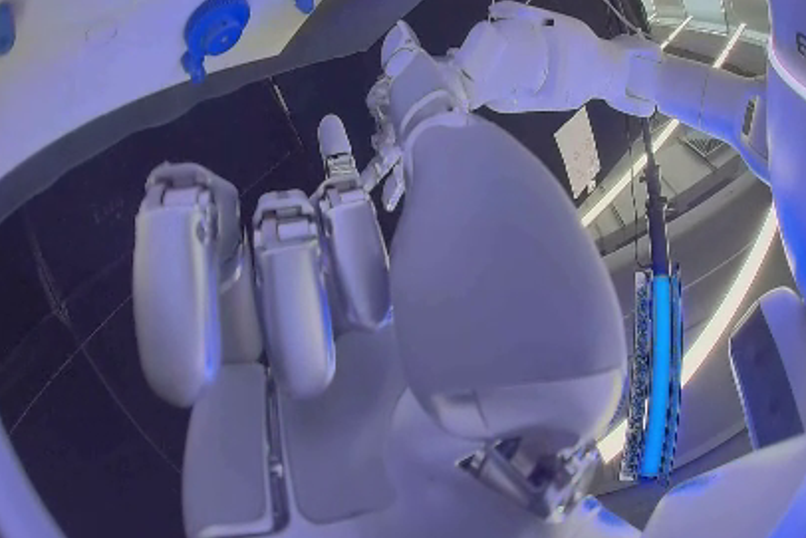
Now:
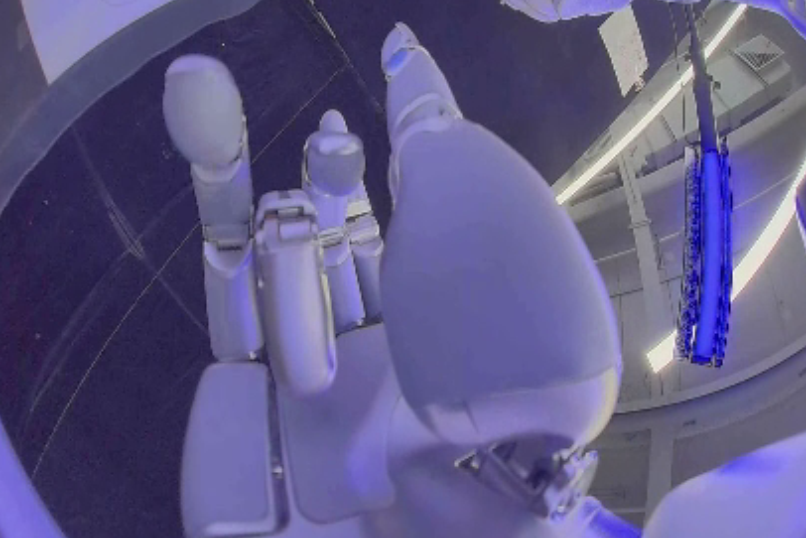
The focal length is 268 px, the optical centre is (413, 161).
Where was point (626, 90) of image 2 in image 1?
[578, 192]
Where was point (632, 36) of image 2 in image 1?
[586, 142]
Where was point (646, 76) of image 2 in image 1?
[598, 178]
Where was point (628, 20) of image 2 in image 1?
[583, 127]
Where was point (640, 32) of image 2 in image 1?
[595, 138]
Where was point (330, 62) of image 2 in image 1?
[280, 145]
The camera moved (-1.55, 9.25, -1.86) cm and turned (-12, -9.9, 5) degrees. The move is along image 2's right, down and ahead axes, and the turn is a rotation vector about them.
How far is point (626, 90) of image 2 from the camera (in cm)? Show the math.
Match in image 1: (578, 192)
Lens distortion: too large to triangulate
Depth by eye ≈ 101.9 cm
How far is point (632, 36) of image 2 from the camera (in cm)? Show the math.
Match in image 1: (586, 142)
Lens distortion: too large to triangulate
Depth by eye ≈ 95.0 cm
